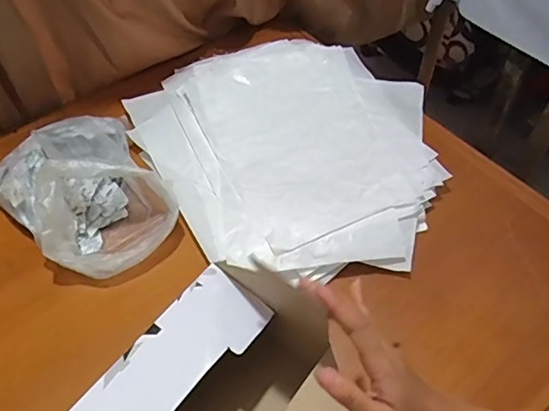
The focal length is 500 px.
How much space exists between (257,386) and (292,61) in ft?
1.643

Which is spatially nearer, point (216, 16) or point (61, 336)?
point (61, 336)

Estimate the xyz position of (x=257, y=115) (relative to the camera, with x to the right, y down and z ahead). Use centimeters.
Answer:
(-2.4, -13.0, 72.7)

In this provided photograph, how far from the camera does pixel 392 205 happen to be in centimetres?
61.9

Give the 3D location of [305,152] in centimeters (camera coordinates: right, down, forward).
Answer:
(4.3, -7.3, 68.4)

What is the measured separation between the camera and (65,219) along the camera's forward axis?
2.018 ft

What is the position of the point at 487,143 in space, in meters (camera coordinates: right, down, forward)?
(0.702, -0.204, 1.650)

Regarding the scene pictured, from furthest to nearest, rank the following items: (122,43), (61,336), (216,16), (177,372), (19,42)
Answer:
1. (216,16)
2. (122,43)
3. (19,42)
4. (61,336)
5. (177,372)

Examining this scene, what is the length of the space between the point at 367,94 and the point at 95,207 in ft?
1.403

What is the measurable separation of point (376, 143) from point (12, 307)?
0.509 m

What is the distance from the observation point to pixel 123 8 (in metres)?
0.722

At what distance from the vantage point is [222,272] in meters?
0.496

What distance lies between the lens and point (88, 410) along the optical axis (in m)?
0.418

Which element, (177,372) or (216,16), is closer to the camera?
(177,372)

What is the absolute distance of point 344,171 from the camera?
0.662 meters

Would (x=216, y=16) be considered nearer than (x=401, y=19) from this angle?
Yes

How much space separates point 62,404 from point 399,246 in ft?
1.374

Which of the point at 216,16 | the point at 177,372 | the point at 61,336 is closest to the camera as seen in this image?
the point at 177,372

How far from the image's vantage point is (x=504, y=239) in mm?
653

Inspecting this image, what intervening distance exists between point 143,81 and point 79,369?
494 mm

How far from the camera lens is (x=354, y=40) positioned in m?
1.034

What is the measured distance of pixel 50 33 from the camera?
28.32 inches

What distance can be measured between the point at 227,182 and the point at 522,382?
1.369 ft
